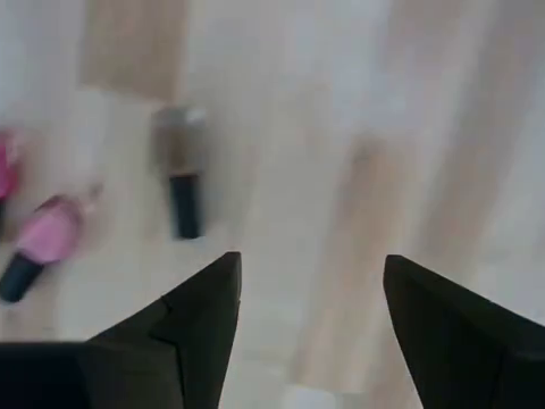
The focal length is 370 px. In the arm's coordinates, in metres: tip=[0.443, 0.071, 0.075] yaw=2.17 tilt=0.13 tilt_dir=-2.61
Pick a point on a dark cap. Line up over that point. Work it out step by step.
Dark cap: at (185, 207)
Spot straight below the gripper: (295, 203)
Error right in the picture: about -0.055 m
Error up in the picture: about 0.000 m
Picture right, in the arm's axes = (cos(yaw), sin(yaw)) = (cos(2.17), sin(2.17)) = (-0.564, 0.826)
Picture up, in the arm's axes = (-sin(yaw), cos(yaw)) = (-0.826, -0.564)
Move = error right * picture right + error up * picture up = -0.055 * (-0.564, 0.826) + 0.000 * (-0.826, -0.564) = (0.031, -0.045) m
Target = tip + move = (0.443, 0.071) + (0.031, -0.045) = (0.474, 0.026) m
Length of the move = sqrt(0.031^2 + (-0.045)^2) = 0.055 m
Lined up to begin with (within 0.02 m)? 0.055 >= 0.02, so no
